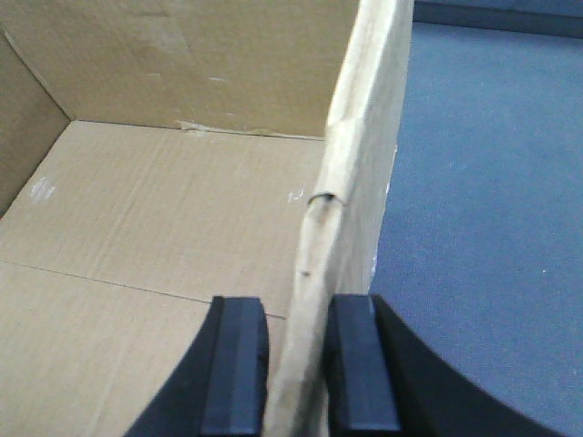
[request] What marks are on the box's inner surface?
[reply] Small pale scuffs
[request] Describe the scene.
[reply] An open cardboard box takes up the left side of the view, with its near edge running up the middle of the photo. A plain blue surface lies to the right. Two dark gripper fingers reach in from the bottom, one on either side of the box's edge.
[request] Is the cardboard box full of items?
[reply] No, the part of the box in view looks empty.
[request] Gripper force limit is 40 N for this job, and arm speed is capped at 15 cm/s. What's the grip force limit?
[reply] The gripper force limit is 40 N.
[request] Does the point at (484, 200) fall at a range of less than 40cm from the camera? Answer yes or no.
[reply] No
